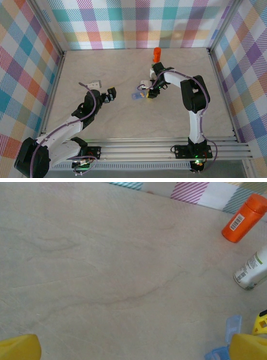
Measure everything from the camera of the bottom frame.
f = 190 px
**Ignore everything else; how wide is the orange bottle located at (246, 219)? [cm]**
5.1

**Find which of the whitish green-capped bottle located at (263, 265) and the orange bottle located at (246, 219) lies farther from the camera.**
orange bottle

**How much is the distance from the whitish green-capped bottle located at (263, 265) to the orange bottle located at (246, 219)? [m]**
0.148

